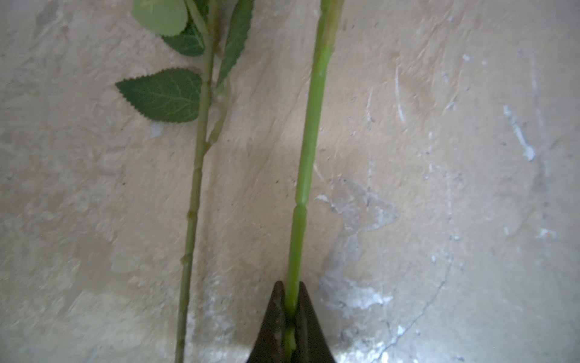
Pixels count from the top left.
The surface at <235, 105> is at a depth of 106 mm.
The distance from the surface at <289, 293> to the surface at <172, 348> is 66 mm.
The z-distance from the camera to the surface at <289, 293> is 92 mm.
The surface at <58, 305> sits 107 mm from the camera.
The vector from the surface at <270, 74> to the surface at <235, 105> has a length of 23 mm.
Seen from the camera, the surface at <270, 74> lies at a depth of 106 mm.
